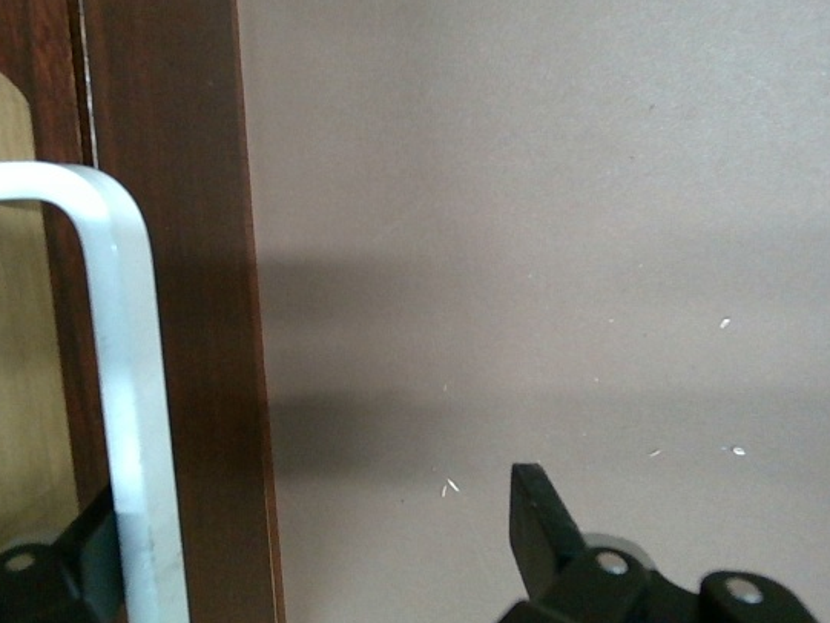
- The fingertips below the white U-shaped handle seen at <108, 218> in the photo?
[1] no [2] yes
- 2
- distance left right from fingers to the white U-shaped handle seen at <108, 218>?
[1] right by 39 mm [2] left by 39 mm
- 2
